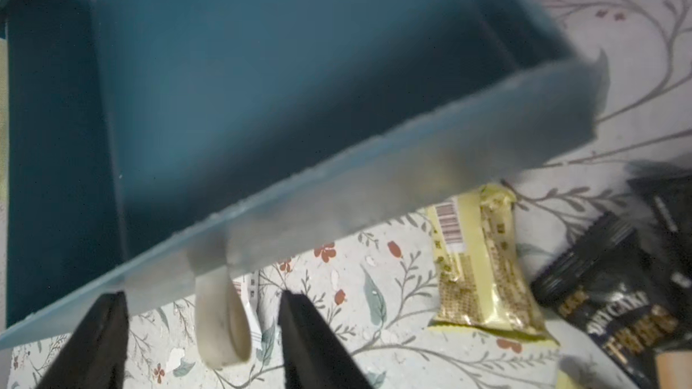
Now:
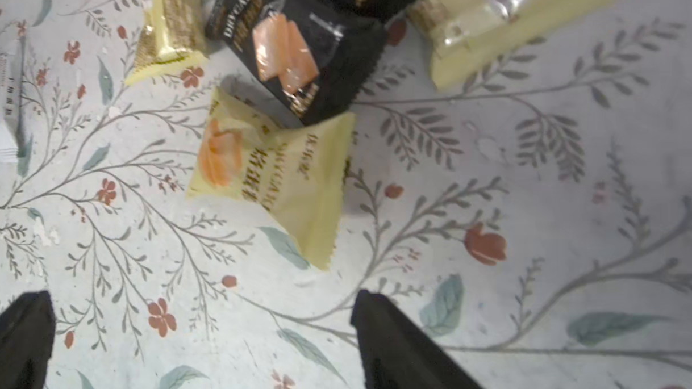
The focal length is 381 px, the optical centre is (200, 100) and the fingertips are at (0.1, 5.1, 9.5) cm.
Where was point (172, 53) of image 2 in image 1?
[503, 324]
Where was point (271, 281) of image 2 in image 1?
out of view
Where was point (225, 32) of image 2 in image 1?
[591, 325]
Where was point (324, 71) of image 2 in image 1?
out of view
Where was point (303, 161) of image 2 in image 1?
out of view
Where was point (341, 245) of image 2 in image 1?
out of view
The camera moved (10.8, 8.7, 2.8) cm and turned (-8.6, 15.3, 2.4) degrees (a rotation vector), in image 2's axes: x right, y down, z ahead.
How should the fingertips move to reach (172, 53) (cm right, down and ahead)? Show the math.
Same point in image 1: (503, 324)
Lens distortion: small
Without the rotation = (503, 324) rotated by (8.6, -15.3, -2.4) degrees = (356, 219)
Parallax in x = 356 - 172 = 184 px
Pixels from centre = 356 - 200 = 156 px
Depth = (focal length * move right - pixels from centre * move ahead) / parallax = (381 * 10.8 - 156 * 2.8) / 184 = (4114.8 - 436.8) / 184 = 3678 / 184 = 20.0 cm
Right of the camera ≈ -1.5 cm
Down from the camera ≈ -2.3 cm
Offset = (right, down, depth) - fingertips = (-1.5, -2.3, 20.0) - (0.1, 5.1, 9.5) = (-1.6, -7.4, 10.5) cm
Between the fingers? no
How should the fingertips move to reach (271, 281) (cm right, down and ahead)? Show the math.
Same point in image 1: out of view, so can't triangulate
Depth by eye ≈ 17.8 cm
Right of the camera ≈ 3.3 cm
Down from the camera ≈ 7.9 cm
Offset = (right, down, depth) - fingertips = (3.3, 7.9, 17.8) - (0.1, 5.1, 9.5) = (3.2, 2.8, 8.3) cm
Between the fingers? no
